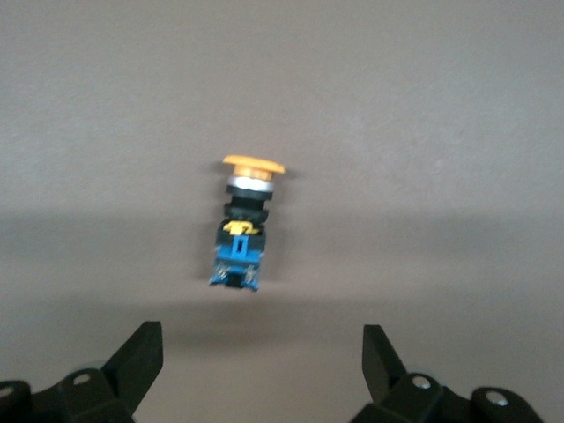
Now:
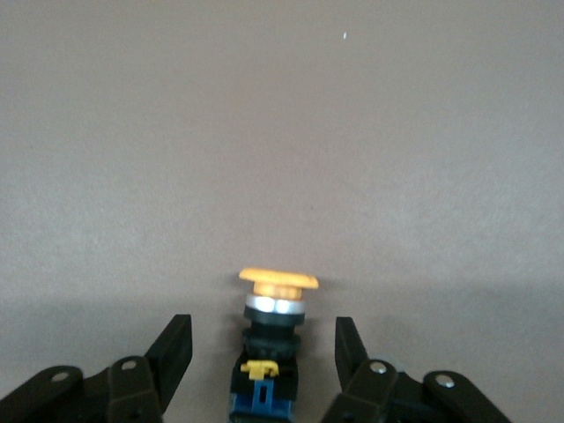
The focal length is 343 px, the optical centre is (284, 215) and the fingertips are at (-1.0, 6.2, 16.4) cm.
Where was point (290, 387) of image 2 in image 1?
[260, 242]
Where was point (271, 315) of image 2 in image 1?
[247, 191]
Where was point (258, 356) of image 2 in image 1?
[237, 219]
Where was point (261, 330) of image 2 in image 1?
[239, 202]
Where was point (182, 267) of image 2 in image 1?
[173, 153]
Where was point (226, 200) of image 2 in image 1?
[210, 98]
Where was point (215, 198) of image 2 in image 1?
[200, 96]
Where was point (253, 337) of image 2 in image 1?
[233, 206]
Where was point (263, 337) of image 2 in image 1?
[240, 207]
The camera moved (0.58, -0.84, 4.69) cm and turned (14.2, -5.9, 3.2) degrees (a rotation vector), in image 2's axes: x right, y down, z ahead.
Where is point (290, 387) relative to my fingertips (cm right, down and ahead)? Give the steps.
Match in image 1: (260, 242)
Lens distortion: small
Without the rotation = (260, 242) rotated by (-14.2, 5.9, -3.2) degrees = (299, 331)
Parallax in y = 331 - 387 = -56 px
Pixels from centre = 331 - 215 = 116 px
Depth = (focal length * move down - pixels from centre * move ahead) / parallax = (343 * (-0.84) - 116 * 4.69) / (-56) = (-288.12 - 544.04) / (-56) = -832.16 / (-56) = 14.9 cm
Right of the camera = (x - centre x) * depth / focal length = (290 - 284) * 14.9 / 343 = 0.3 cm
Down from the camera = (y - centre y) * depth / focal length = (387 - 215) * 14.9 / 343 = 7.5 cm
Offset = (right, down, depth) - fingertips = (0.3, 7.5, 14.9) - (-1.0, 6.2, 16.4) = (1.3, 1.3, -1.5) cm
Between the fingers? maybe
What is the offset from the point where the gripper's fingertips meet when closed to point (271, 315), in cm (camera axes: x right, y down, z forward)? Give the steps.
Match in image 1: (247, 191)
Lens distortion: small
Without the rotation = (247, 191) rotated by (-14.2, 5.9, -3.2) degrees = (283, 278)
Parallax in y = 278 - 315 = -37 px
Pixels from centre = 278 - 215 = 63 px
Depth = (focal length * move down - pixels from centre * move ahead) / parallax = (343 * (-0.84) - 63 * 4.69) / (-37) = (-288.12 - 295.47) / (-37) = -583.59 / (-37) = 15.8 cm
Right of the camera = (x - centre x) * depth / focal length = (271 - 284) * 15.8 / 343 = -0.6 cm
Down from the camera = (y - centre y) * depth / focal length = (315 - 215) * 15.8 / 343 = 4.6 cm
Offset = (right, down, depth) - fingertips = (-0.6, 4.6, 15.8) - (-1.0, 6.2, 16.4) = (0.4, -1.6, -0.6) cm
Between the fingers? maybe
